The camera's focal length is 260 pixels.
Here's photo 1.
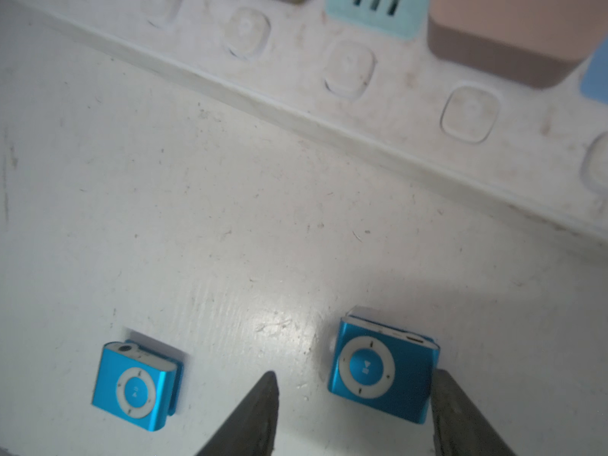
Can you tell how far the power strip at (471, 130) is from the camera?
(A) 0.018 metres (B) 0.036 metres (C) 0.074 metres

C

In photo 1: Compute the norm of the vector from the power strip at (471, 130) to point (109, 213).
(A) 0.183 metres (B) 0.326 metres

A

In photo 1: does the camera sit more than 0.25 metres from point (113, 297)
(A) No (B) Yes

A

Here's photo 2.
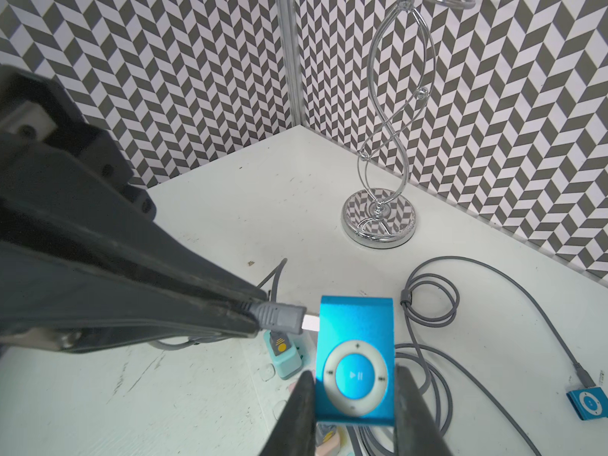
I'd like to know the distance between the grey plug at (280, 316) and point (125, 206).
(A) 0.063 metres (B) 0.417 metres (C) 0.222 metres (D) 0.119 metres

A

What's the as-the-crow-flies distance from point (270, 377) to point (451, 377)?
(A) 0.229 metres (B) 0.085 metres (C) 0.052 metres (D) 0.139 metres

A

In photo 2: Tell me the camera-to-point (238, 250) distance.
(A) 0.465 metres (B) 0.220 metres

A

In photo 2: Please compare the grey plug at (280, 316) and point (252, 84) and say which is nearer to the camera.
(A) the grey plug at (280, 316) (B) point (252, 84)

A

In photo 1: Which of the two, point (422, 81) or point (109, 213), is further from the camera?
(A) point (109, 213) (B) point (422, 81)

A

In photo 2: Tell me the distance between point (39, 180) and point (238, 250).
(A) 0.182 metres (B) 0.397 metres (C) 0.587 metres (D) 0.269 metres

B

